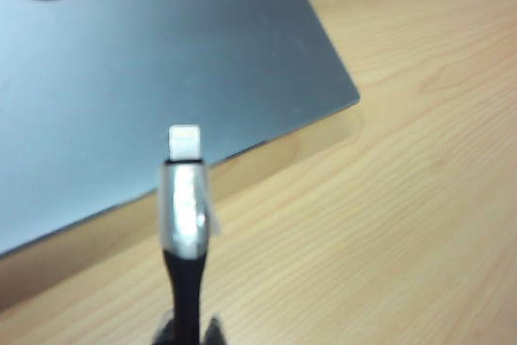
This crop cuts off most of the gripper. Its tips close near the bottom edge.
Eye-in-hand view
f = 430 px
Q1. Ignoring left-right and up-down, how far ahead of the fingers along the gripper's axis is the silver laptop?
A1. about 12 cm

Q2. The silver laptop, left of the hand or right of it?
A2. left

